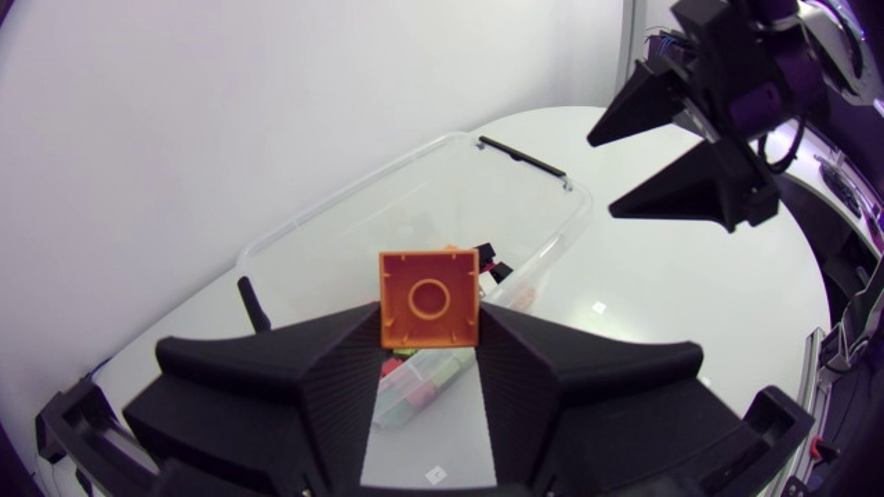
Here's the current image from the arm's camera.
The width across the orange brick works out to 3.2 cm.
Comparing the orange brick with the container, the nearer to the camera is the orange brick.
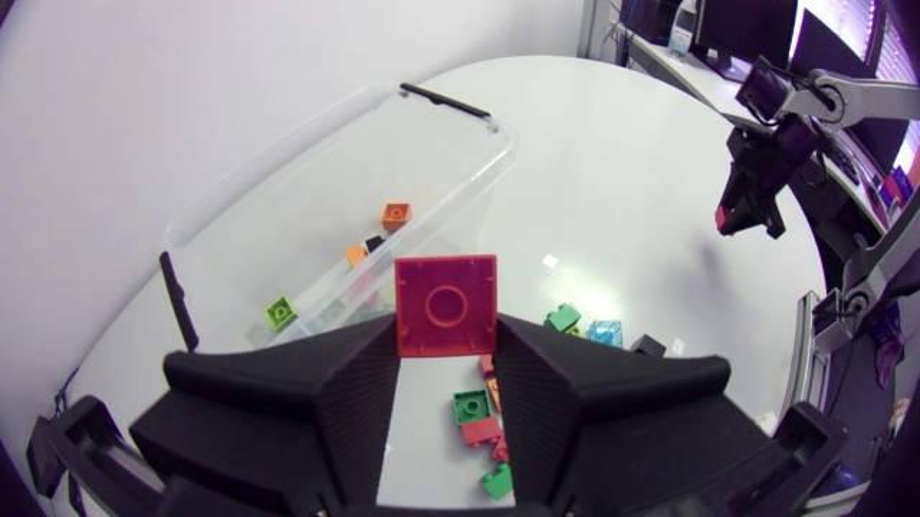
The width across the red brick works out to 3.2 cm.
